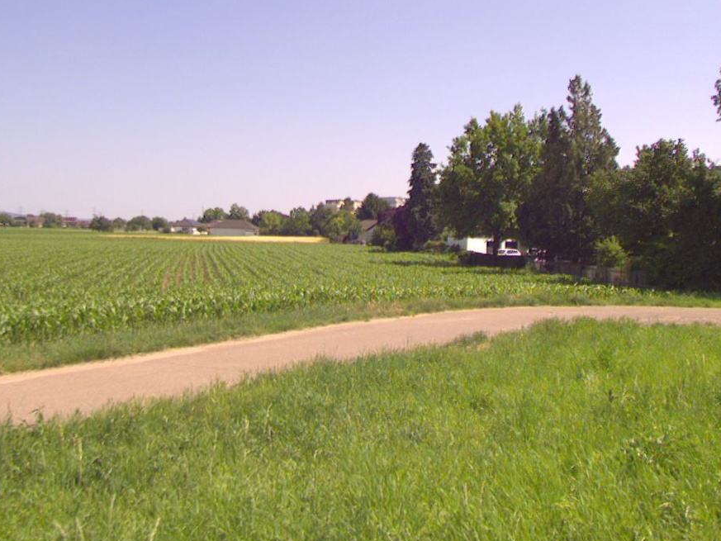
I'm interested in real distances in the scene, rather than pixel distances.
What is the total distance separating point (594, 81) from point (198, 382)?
52895 millimetres

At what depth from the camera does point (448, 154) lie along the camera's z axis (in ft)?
235

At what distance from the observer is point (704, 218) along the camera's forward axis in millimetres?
40068

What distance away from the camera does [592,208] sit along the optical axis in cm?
5606

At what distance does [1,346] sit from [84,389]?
258cm

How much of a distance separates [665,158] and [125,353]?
3827cm

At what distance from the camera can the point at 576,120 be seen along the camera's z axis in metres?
57.6

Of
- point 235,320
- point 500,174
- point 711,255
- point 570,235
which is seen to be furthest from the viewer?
point 500,174

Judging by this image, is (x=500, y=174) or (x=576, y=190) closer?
(x=576, y=190)

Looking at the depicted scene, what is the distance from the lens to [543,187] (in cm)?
5770

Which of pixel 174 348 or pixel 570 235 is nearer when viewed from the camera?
pixel 174 348

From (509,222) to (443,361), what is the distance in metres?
58.8

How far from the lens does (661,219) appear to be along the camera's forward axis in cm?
4374

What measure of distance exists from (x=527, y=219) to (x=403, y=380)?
168ft

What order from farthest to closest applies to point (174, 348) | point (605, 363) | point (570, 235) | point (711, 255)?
point (570, 235)
point (711, 255)
point (174, 348)
point (605, 363)

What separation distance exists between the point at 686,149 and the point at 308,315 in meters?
32.2

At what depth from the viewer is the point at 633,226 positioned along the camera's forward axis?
147ft

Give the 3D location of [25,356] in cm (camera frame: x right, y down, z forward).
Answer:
(-486, 120, 1167)

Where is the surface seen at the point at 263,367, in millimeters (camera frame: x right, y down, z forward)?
(-1242, 1189, 10384)

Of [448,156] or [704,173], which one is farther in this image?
[448,156]

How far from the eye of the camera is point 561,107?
58389mm

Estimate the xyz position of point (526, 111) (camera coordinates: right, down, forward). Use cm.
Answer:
(1437, -1336, 7201)

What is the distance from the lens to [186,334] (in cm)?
1445
